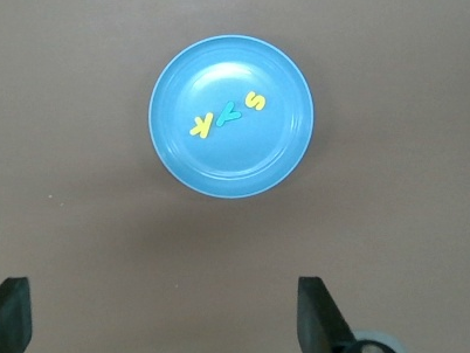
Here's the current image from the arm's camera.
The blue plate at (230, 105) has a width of 198 millimeters.
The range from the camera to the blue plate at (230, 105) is 558 millimeters.
